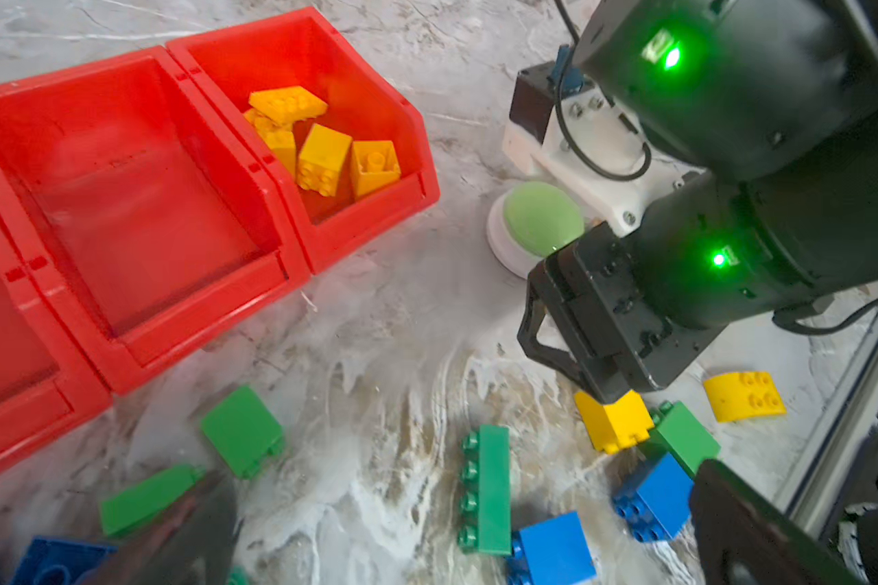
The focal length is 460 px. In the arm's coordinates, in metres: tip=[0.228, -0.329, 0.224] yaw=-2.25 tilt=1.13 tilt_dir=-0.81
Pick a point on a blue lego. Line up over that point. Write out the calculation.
Blue lego: pixel (549, 564)
Where the gripper would land: (357, 570)
Gap right in the image ≈ 0.102 m
Gap up in the image ≈ 0.001 m
Image right, in the arm's axes = (cos(yaw), sin(yaw)) = (cos(-2.25), sin(-2.25)) = (-0.628, -0.778)
Image up, in the arm's axes = (-sin(yaw), cos(yaw)) = (0.778, -0.628)
Move = gap right × image right + gap up × image up = 0.102 × (-0.628, -0.778) + 0.001 × (0.778, -0.628) = (-0.063, -0.080) m
Target = tip + move = (0.228, -0.329) + (-0.063, -0.080) = (0.165, -0.409) m
Length of the move = √((-0.063)² + (-0.080)²) = 0.102 m
Lined up to begin with (within 0.02 m)? 0.102 ≥ 0.02, so no
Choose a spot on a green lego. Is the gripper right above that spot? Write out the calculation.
Green lego: pixel (485, 475)
Where the gripper would land: (357, 570)
Gap right in the image ≈ 0.066 m
Gap up in the image ≈ 0.042 m
Image right, in the arm's axes = (cos(yaw), sin(yaw)) = (cos(-2.25), sin(-2.25)) = (-0.628, -0.778)
Image up, in the arm's axes = (-sin(yaw), cos(yaw)) = (0.778, -0.628)
Move = gap right × image right + gap up × image up = 0.066 × (-0.628, -0.778) + 0.042 × (0.778, -0.628) = (-0.009, -0.078) m
Target = tip + move = (0.228, -0.329) + (-0.009, -0.078) = (0.219, -0.407) m
Length of the move = √((-0.009)² + (-0.078)²) = 0.079 m
Lined up (within 0.02 m)? 0.079 ≥ 0.02, so no
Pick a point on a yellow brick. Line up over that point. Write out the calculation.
Yellow brick: pixel (618, 424)
Where the gripper would land: (357, 570)
Gap right in the image ≈ 0.160 m
Gap up in the image ≈ 0.074 m
Image right, in the arm's axes = (cos(yaw), sin(yaw)) = (cos(-2.25), sin(-2.25)) = (-0.628, -0.778)
Image up, in the arm's axes = (-sin(yaw), cos(yaw)) = (0.778, -0.628)
Move = gap right × image right + gap up × image up = 0.160 × (-0.628, -0.778) + 0.074 × (0.778, -0.628) = (-0.043, -0.171) m
Target = tip + move = (0.228, -0.329) + (-0.043, -0.171) = (0.185, -0.500) m
Length of the move = √((-0.043)² + (-0.171)²) = 0.176 m
Lined up to begin with (within 0.02 m)? 0.176 ≥ 0.02, so no
